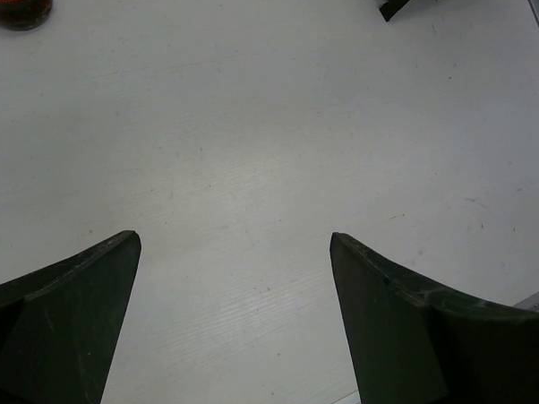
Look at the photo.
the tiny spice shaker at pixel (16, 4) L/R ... left
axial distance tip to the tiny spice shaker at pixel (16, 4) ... 0.24 metres
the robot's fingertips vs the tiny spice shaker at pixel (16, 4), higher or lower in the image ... lower
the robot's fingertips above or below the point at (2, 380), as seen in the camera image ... above
